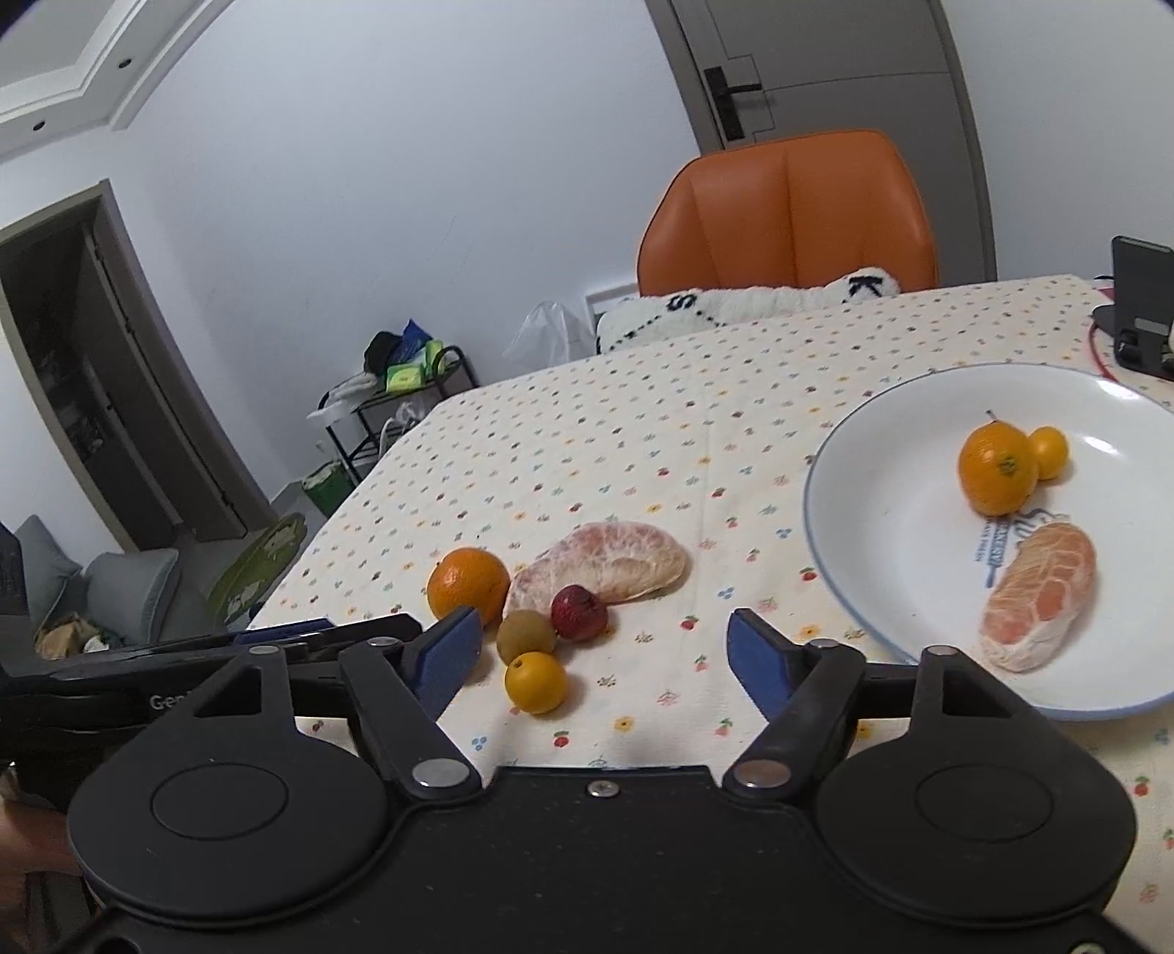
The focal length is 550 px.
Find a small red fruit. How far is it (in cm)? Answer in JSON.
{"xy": [579, 612], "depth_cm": 23.2}
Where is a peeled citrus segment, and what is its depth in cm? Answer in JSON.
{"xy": [1037, 594], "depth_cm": 14.2}
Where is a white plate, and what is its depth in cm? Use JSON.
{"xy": [866, 470], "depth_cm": 23.1}
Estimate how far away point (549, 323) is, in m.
1.596
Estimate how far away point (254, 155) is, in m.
1.573
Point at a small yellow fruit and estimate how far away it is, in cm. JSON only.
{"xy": [1048, 451], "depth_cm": 19.1}
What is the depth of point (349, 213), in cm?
170.0
